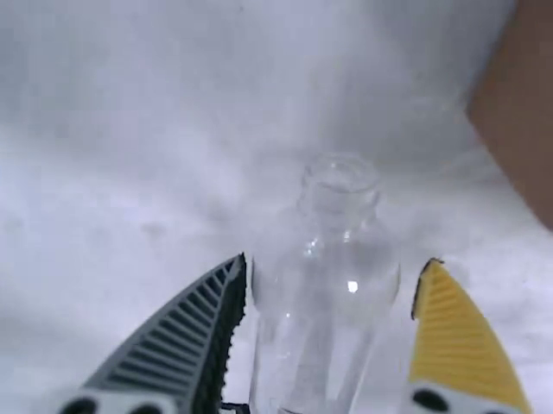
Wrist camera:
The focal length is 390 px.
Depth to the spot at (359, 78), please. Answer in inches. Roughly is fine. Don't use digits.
Four inches
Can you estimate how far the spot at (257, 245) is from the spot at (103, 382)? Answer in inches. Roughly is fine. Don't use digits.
Three inches
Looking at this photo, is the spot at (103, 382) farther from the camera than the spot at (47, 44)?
No
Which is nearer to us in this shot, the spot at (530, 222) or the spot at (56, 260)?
The spot at (530, 222)
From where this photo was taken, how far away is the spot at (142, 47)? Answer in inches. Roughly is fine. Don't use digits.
Four inches
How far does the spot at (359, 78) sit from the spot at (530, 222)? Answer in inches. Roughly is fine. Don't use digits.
Three inches
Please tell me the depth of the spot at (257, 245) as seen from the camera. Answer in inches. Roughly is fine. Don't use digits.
Five inches
